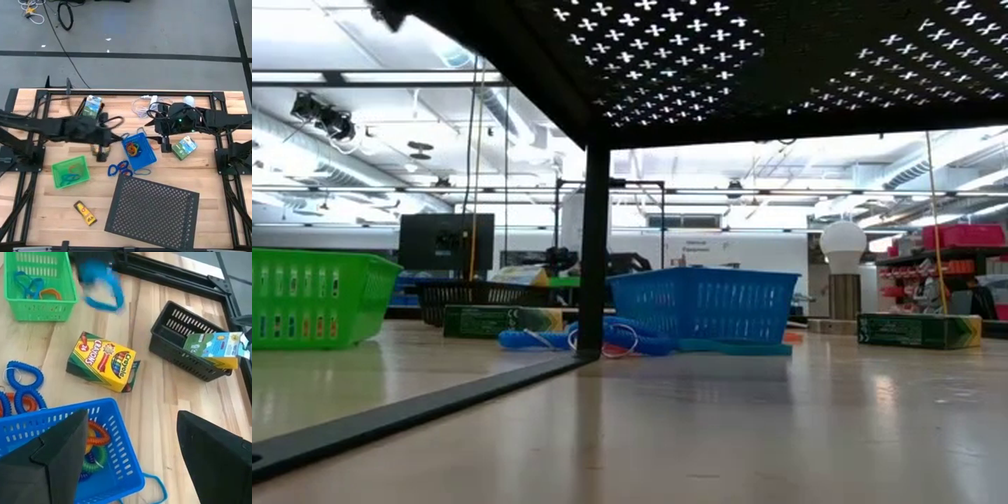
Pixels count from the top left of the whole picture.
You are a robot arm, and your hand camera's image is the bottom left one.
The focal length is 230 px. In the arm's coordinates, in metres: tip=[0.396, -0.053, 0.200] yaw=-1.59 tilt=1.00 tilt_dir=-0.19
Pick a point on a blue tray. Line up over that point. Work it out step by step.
Blue tray: pixel (93, 437)
Spot straight below the gripper: (80, 491)
Error right in the image ≈ 0.007 m
Error up in the image ≈ 0.056 m
Image right, in the arm's axes = (cos(yaw), sin(yaw)) = (cos(-1.59), sin(-1.59)) = (-0.019, -1.000)
Image up, in the arm's axes = (-sin(yaw), cos(yaw)) = (1.000, -0.019)
Move = error right × image right + error up × image up = 0.007 × (-0.019, -1.000) + 0.056 × (1.000, -0.019) = (0.056, -0.008) m
Goal = tip + move = (0.396, -0.053) + (0.056, -0.008) = (0.452, -0.061) m
Length of the move = √(0.056² + (-0.008)²) = 0.057 m
Lined up before the move (within 0.02 m)? 0.057 ≥ 0.02, so no
